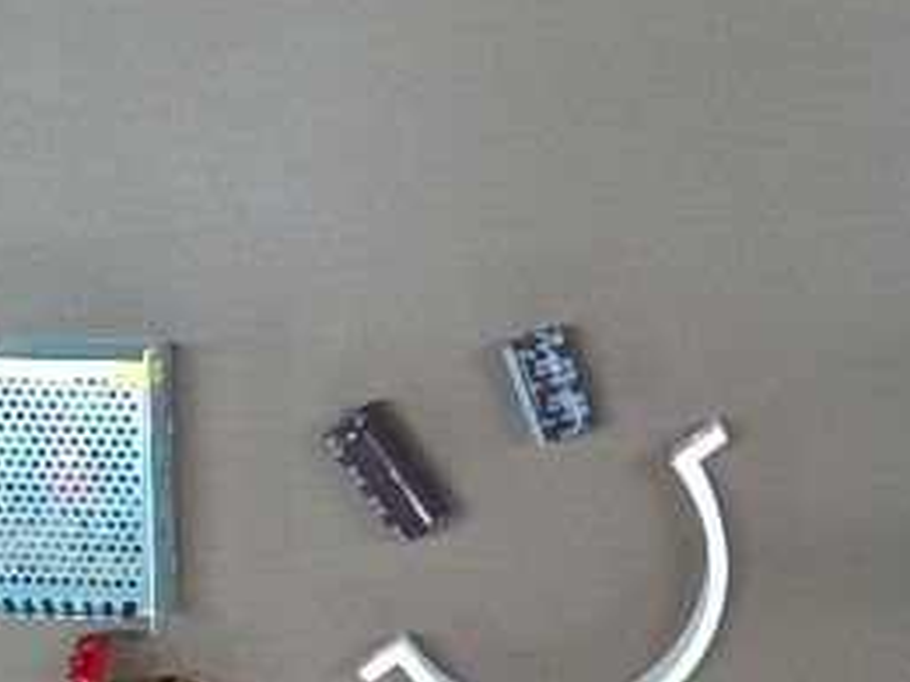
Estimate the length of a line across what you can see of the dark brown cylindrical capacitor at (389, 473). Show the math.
Real size ≈ 6.4 cm
Opposite edges: (349, 413), (429, 532)
Size in the image = √((429 - 349)² + (532 - 413)²) = 143 px
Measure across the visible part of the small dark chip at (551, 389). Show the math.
Real size ≈ 4.7 cm
Opposite edges: (535, 334), (566, 438)
Size in the image = √((566 - 535)² + (438 - 334)²) = 109 px
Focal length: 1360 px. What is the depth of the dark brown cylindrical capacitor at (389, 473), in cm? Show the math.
Distance from the camera = focal length · real size / size in the image = 1360 · 6.4 / 143 = 60.9 cm
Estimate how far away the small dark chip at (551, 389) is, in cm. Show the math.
Distance from the camera = focal length · real size / size in the image = 1360 · 4.7 / 109 = 58.6 cm
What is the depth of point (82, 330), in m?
0.625
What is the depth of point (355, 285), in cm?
61.4
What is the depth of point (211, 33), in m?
0.596
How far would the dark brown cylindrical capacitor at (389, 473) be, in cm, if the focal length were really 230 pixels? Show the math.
Distance from the camera = focal length · real size / size in the image = 230 · 6.4 / 143 = 10.3 cm
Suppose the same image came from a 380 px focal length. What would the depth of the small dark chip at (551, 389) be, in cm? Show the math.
Distance from the camera = focal length · real size / size in the image = 380 · 4.7 / 109 = 16.4 cm
